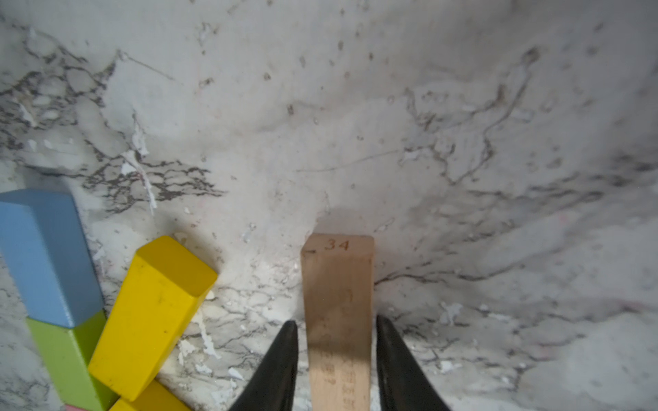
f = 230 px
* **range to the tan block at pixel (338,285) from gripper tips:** 3.3 centimetres
